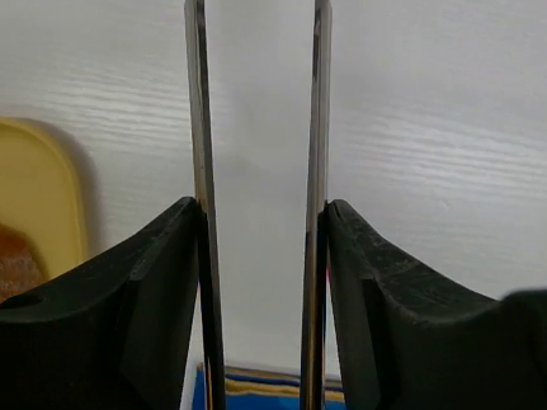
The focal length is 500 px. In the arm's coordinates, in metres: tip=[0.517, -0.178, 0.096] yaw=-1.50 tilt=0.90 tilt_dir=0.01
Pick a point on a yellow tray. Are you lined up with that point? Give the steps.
Yellow tray: pixel (3, 166)
Going straight down, the gripper lands at: (259, 192)
Offset right in the picture ≈ -0.112 m
Offset up in the picture ≈ 0.013 m
Picture right, in the arm's axes = (cos(yaw), sin(yaw)) = (cos(-1.50), sin(-1.50)) = (0.071, -0.997)
Picture up, in the arm's axes = (-sin(yaw), cos(yaw)) = (0.997, 0.071)
Move = offset right · picture right + offset up · picture up = -0.112 · (0.071, -0.997) + 0.013 · (0.997, 0.071) = (0.005, 0.113) m
Goal = tip + move = (0.517, -0.178) + (0.005, 0.113) = (0.522, -0.065) m
Length of the move = √(0.005² + 0.113²) = 0.113 m
Lined up (within 0.02 m)? 0.113 ≥ 0.02, so no
